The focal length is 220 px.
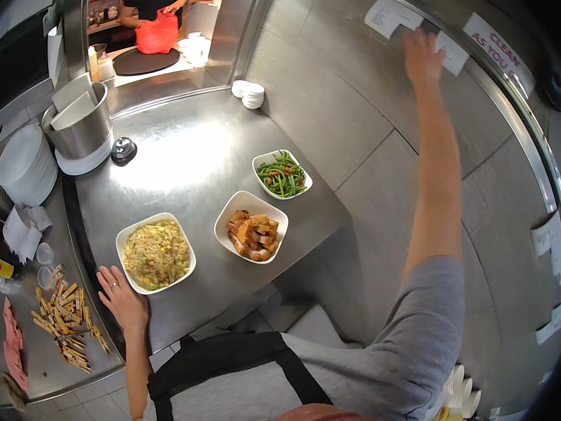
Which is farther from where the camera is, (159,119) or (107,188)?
(159,119)

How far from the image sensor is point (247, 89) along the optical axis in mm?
695

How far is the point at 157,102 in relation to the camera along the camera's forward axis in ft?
1.983

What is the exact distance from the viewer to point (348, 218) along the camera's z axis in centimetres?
70.3

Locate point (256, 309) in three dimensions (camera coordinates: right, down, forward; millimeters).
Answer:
(-146, 634, 1272)

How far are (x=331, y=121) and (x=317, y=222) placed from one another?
0.335 metres

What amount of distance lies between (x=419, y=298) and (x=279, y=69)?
75.4cm

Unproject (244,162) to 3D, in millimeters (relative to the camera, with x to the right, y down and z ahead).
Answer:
(-105, -140, 615)

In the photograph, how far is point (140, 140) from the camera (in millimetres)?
521

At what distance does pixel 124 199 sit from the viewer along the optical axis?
42.3 centimetres

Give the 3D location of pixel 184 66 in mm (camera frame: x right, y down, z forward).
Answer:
(-456, -724, 816)

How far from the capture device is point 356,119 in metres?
0.529

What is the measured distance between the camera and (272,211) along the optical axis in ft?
1.709

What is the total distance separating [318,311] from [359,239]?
0.442m

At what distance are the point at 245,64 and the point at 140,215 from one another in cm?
69.7

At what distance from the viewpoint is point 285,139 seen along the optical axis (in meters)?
0.761

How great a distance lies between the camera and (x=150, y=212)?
1.438 ft

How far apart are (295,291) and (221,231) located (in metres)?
0.857

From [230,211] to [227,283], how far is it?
0.536 ft
